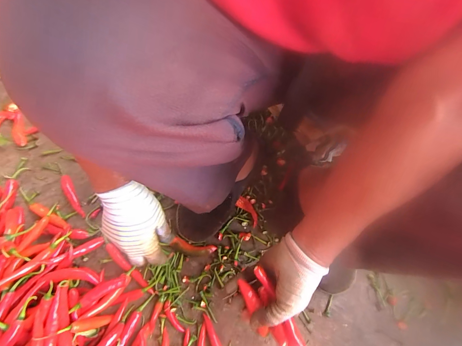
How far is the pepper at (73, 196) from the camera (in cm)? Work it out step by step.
Opposite edges: (64, 174), (82, 217)
True size ≈ 9.7 cm
Size in pixels = √((82 − 64)² + (217 − 174)²) = 47 px
Focal length ≈ 260 px
Distance = focal length × true size ÷ size in pixels = 260 × 9.7 ÷ 47 = 53.7 cm
